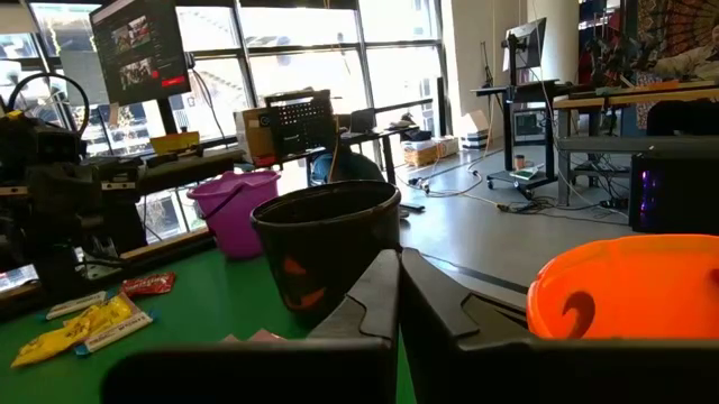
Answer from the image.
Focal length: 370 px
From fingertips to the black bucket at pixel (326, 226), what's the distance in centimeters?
24.7 cm
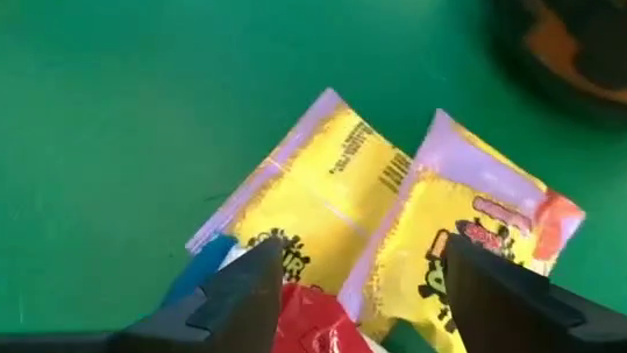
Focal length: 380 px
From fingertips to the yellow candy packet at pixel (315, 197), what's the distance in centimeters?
4.2 cm
